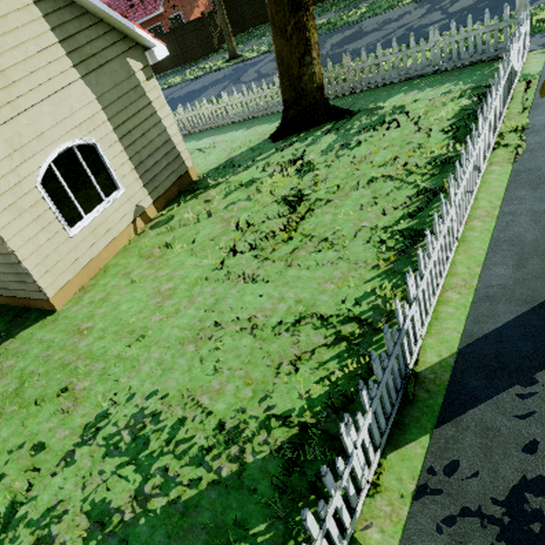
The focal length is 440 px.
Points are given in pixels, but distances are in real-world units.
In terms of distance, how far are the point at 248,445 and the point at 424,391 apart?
2.06m

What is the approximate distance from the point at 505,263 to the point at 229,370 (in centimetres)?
393

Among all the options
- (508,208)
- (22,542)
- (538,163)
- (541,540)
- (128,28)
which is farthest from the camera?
(128,28)

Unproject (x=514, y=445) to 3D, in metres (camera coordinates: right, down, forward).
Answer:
(2.21, 1.63, 4.31)

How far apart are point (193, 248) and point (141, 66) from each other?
523cm

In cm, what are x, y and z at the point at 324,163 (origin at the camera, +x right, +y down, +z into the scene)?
(109, -243, 1077)

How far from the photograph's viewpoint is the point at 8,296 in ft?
33.0

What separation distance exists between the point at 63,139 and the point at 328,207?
5837 millimetres

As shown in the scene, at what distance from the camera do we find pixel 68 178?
31.4 feet

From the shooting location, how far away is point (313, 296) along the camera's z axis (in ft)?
22.6

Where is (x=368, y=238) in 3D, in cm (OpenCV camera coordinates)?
(152, -50, 774)

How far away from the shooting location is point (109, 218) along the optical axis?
412 inches

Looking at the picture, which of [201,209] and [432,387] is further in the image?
[201,209]

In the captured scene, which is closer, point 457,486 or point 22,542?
point 457,486

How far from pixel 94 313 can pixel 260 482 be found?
18.3 ft

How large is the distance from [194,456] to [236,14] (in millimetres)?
36031

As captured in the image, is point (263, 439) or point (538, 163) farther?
point (538, 163)

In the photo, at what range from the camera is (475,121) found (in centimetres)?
1007

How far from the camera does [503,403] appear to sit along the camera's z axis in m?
4.69

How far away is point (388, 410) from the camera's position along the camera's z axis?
468cm

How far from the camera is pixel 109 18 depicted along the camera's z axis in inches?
408

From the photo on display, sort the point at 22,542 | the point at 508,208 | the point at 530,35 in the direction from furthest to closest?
the point at 530,35
the point at 508,208
the point at 22,542

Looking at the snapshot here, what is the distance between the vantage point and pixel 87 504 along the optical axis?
15.9 ft
